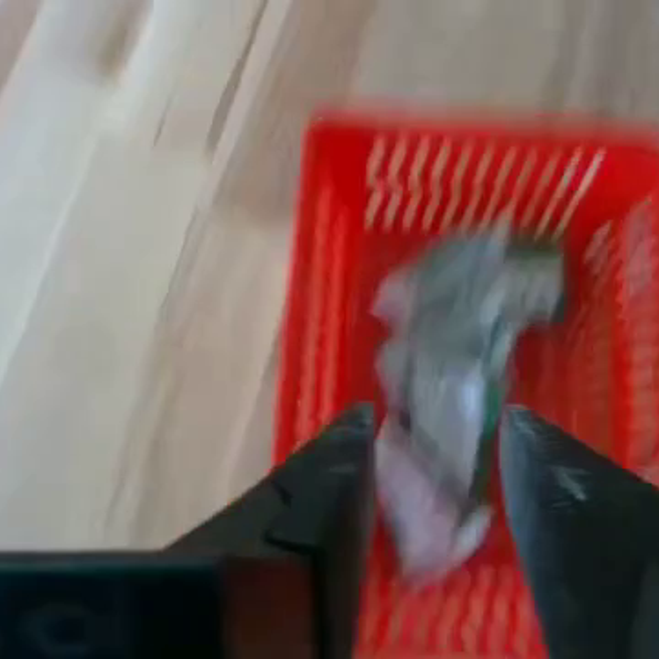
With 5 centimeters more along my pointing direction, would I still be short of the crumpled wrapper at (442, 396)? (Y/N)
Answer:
Y.
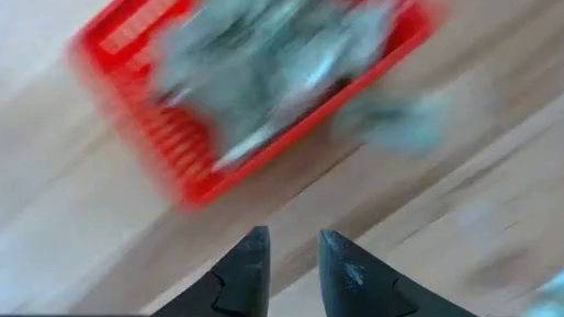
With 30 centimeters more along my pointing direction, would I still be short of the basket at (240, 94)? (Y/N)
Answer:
N.
